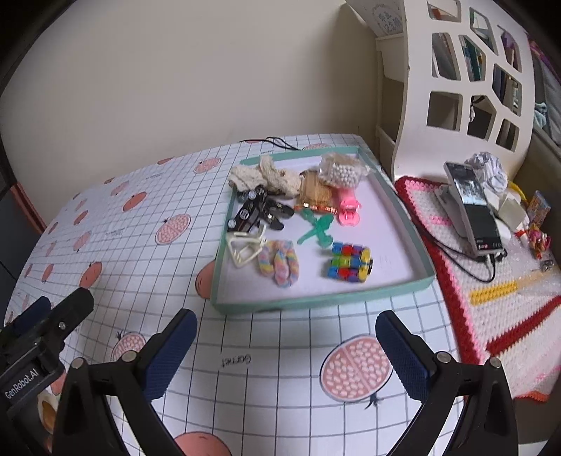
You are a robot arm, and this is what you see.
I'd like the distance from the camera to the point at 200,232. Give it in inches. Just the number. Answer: 12.1
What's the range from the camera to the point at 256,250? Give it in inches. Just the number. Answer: 8.9
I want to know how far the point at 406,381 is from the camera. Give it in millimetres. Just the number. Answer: 65
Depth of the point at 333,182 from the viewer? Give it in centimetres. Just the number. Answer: 27.6
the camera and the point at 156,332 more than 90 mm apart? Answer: yes
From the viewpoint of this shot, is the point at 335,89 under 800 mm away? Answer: yes
